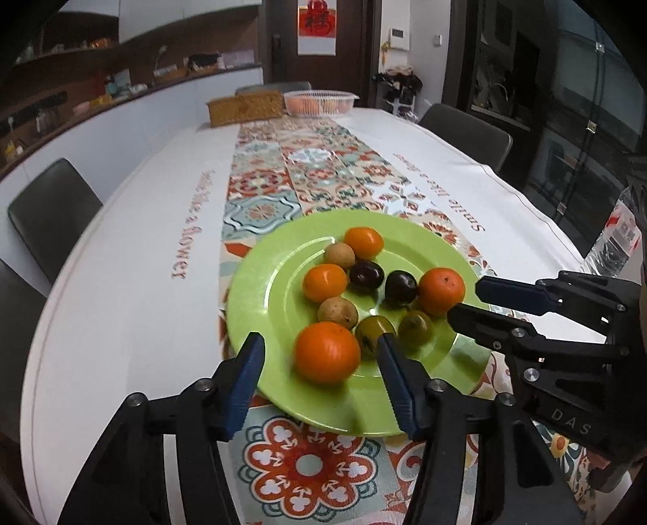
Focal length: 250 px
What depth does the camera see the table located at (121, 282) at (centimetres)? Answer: 21.9
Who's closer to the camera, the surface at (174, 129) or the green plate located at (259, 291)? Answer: green plate located at (259, 291)
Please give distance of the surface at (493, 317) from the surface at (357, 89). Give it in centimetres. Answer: 244.1
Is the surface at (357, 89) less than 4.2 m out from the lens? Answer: yep
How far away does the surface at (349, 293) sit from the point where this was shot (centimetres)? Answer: 20.8
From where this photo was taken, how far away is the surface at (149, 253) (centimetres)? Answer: 25.2
